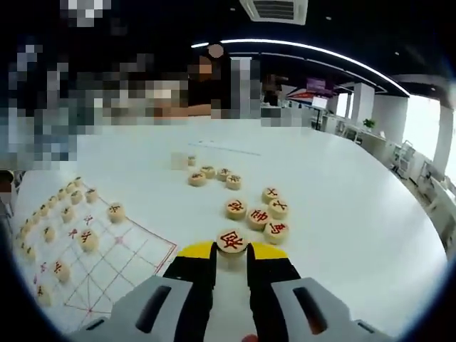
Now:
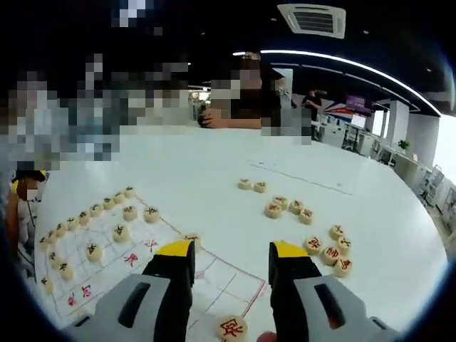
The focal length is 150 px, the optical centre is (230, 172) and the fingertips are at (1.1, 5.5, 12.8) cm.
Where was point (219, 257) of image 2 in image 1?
[136, 223]
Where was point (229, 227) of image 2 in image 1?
[151, 196]
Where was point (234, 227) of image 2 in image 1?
[156, 196]
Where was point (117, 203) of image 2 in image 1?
[68, 192]
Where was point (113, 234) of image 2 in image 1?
[62, 216]
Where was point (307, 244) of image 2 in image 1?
[227, 207]
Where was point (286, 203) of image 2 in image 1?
[212, 171]
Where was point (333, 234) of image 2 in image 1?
[264, 197]
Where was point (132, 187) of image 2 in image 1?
[81, 176]
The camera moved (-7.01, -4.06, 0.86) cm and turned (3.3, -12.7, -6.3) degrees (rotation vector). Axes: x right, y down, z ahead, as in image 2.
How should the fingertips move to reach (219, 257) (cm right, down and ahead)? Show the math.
Same point in image 1: (136, 223)
Lens distortion: too large to triangulate
Depth ≈ 15.6 cm
Right of the camera ≈ -1.4 cm
Down from the camera ≈ 10.0 cm
Offset = (right, down, depth) − fingertips = (-1.4, 10.0, 15.6) − (1.1, 5.5, 12.8) = (-2.5, 4.5, 2.8) cm
Between the fingers? no
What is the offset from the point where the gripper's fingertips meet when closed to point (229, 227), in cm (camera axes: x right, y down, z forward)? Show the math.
Same point in image 1: (151, 196)
Lens distortion: too large to triangulate
Depth ≈ 20.3 cm
Right of the camera ≈ -0.3 cm
Down from the camera ≈ 7.9 cm
Offset = (right, down, depth) − fingertips = (-0.3, 7.9, 20.3) − (1.1, 5.5, 12.8) = (-1.4, 2.4, 7.5) cm
Between the fingers? no
